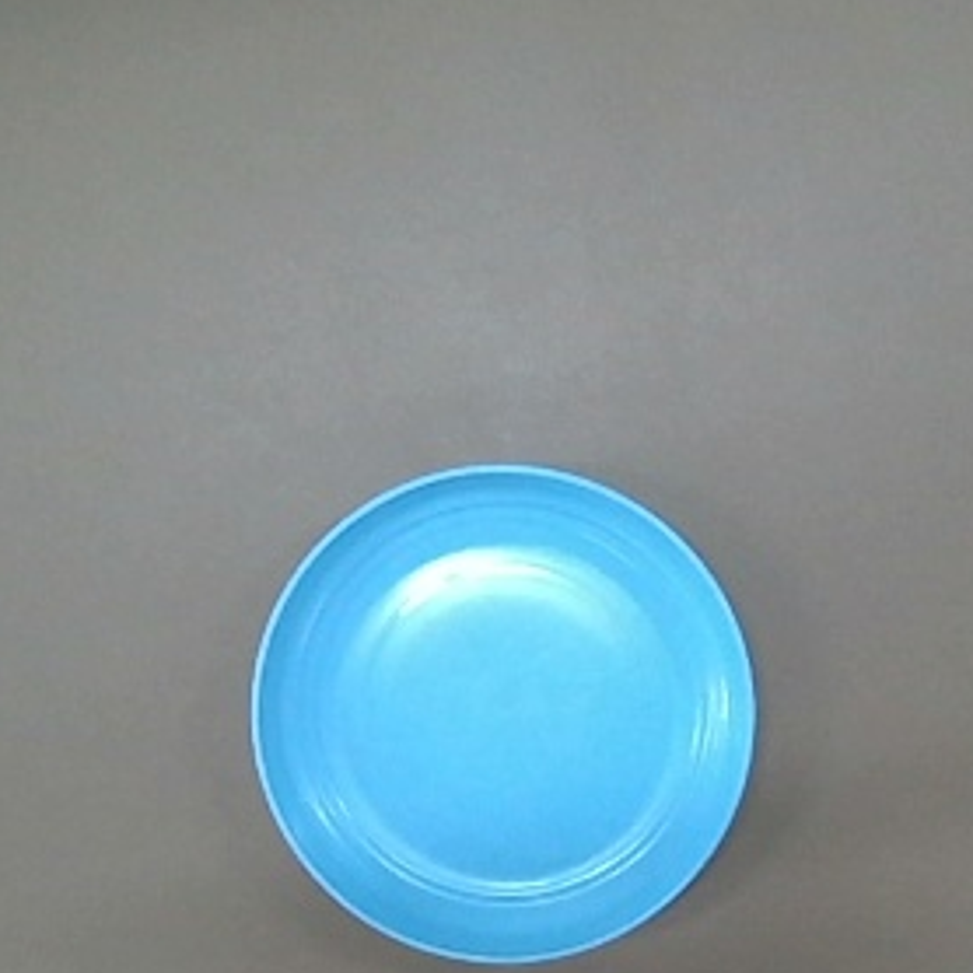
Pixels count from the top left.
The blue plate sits 55 cm from the camera.
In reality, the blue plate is 20 cm wide.
